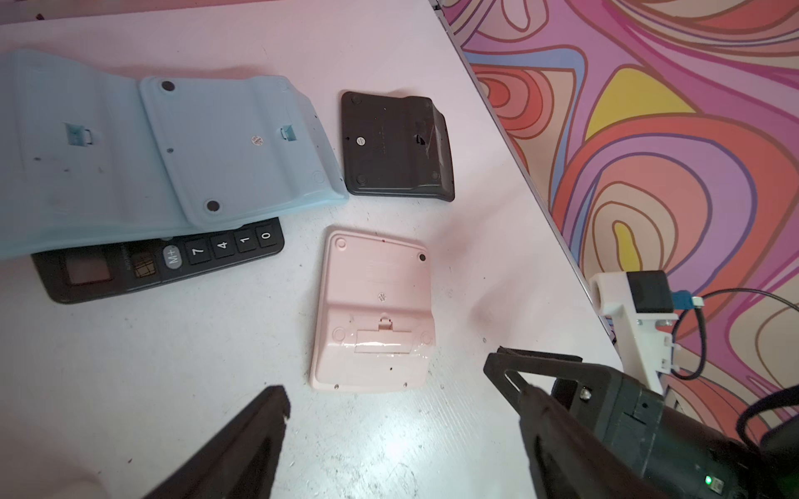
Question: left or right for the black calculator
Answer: left

